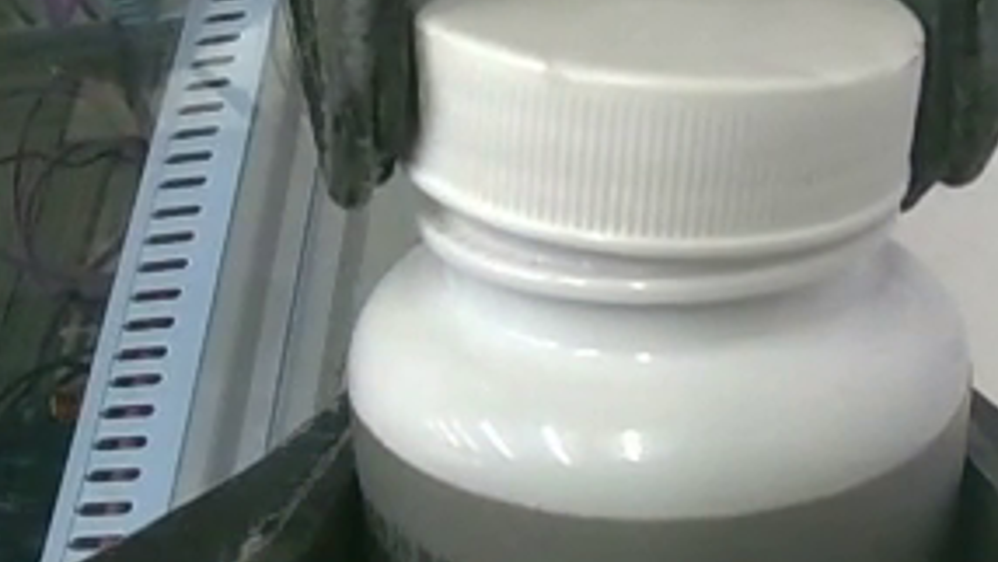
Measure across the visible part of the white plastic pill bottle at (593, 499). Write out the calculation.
True size ≈ 4.6 cm
Endpoints: (364, 499), (957, 499)
Size in pixels = 957 − 364 = 593 px
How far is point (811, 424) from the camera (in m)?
0.094
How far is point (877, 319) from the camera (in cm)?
10.1
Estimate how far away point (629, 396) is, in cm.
9.3
